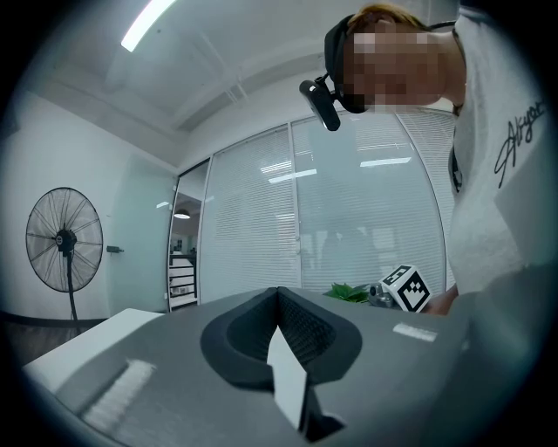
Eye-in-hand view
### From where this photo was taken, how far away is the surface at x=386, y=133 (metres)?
I'd estimate 0.839 metres.

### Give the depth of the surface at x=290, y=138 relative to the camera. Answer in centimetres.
About 116.0 centimetres from the camera.

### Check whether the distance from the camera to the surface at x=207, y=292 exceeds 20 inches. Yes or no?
Yes.

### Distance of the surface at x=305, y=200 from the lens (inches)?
Somewhere near 39.4 inches.

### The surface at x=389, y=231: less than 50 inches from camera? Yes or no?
Yes.

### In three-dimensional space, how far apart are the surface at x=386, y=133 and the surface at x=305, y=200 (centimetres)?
Straight line: 98.3 centimetres.

